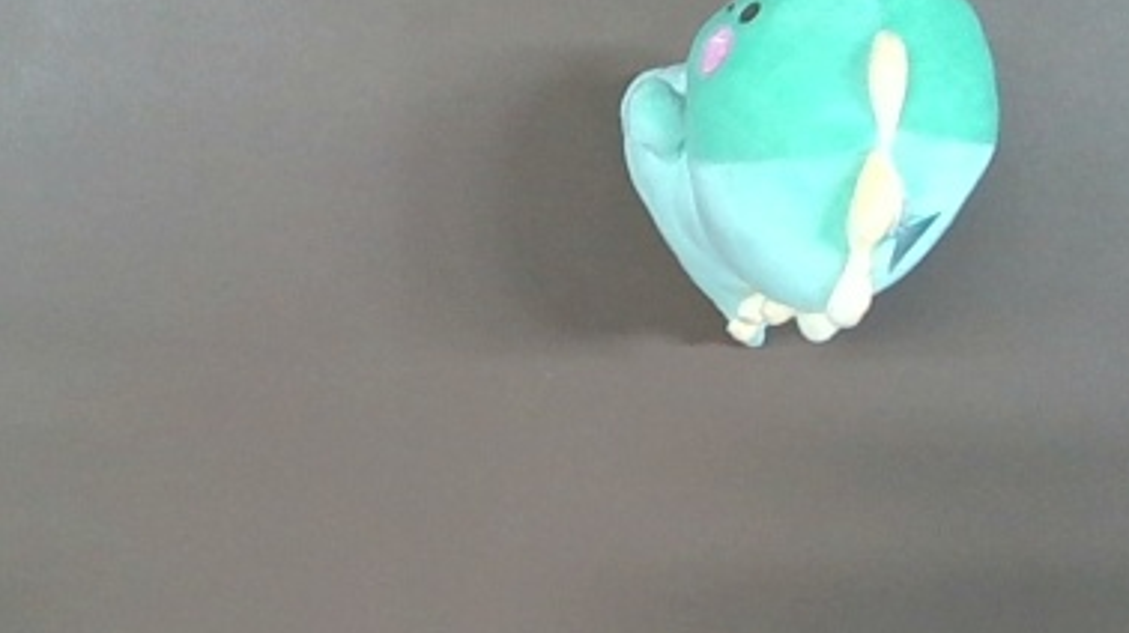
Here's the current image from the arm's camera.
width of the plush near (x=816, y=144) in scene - 11 cm
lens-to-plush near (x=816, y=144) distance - 37 cm
